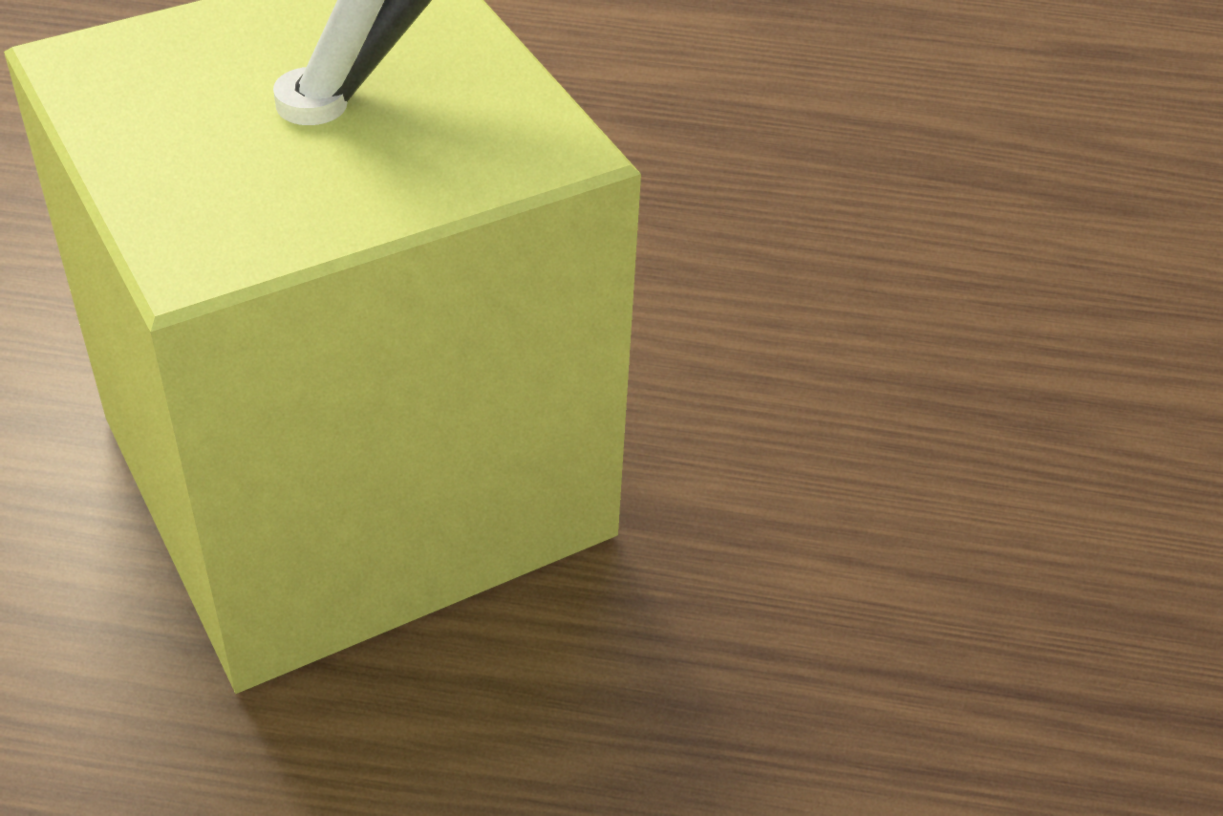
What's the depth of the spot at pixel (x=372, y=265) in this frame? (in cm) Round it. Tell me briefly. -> The spot at pixel (x=372, y=265) sits about 36 centimeters away.
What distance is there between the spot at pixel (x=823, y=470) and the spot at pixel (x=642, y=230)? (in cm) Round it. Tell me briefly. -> They're about 13 centimeters apart.
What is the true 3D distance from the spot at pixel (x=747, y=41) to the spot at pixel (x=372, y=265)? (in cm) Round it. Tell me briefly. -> Straight line: 35 centimeters.
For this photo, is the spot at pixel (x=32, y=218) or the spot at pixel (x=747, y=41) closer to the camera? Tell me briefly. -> Looks like the spot at pixel (x=32, y=218).
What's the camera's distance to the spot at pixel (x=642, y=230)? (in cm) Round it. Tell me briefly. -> Approximately 58 centimeters.
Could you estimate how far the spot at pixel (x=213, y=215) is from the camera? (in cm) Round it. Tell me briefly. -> The depth is 36 centimeters.
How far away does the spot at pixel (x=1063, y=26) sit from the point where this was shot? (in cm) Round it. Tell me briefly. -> Depth: 69 centimeters.
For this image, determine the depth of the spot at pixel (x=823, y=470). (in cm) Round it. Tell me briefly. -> About 50 centimeters.
